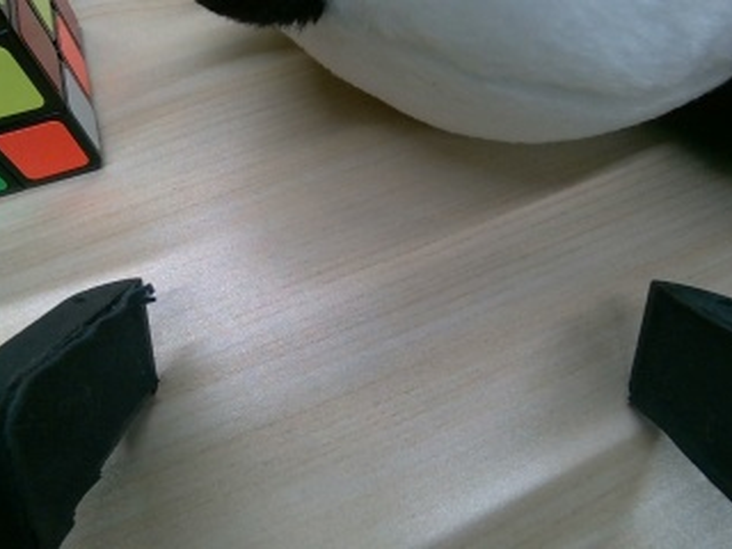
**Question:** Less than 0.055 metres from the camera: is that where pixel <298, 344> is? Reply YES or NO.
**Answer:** NO

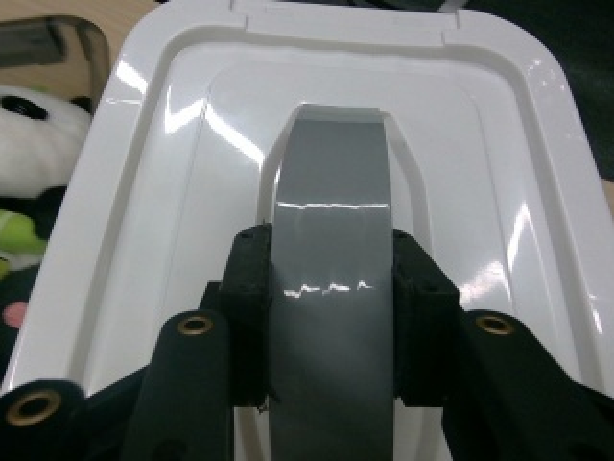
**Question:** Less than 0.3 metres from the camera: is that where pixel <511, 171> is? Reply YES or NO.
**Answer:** YES

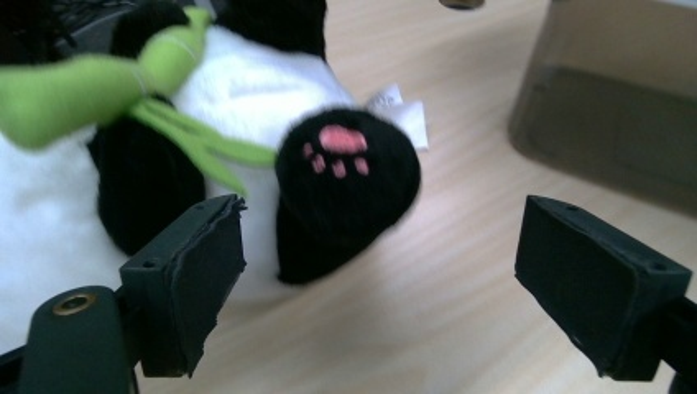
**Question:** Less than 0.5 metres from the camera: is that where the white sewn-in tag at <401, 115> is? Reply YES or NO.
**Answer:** YES

